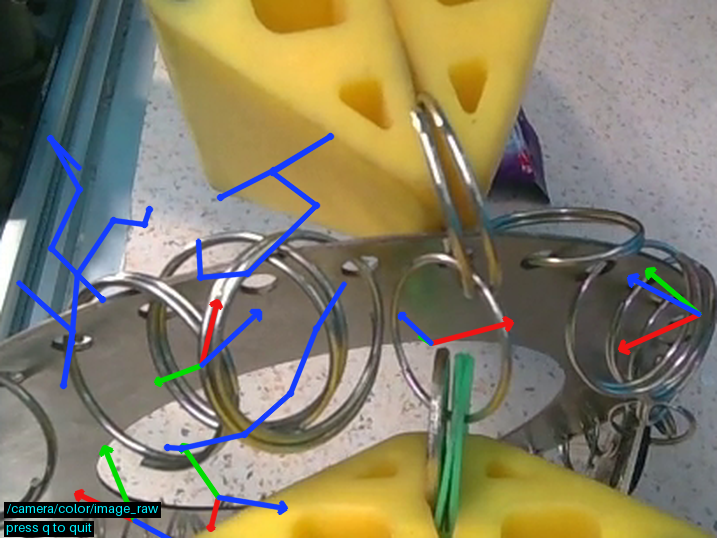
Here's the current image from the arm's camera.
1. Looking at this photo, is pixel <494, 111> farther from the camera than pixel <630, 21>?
No
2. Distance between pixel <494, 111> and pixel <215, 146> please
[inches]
1.4
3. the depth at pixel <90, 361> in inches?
4.5
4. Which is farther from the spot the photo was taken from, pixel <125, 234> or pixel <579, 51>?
pixel <579, 51>
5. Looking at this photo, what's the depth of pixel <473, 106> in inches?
3.1
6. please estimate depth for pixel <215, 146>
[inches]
3.5
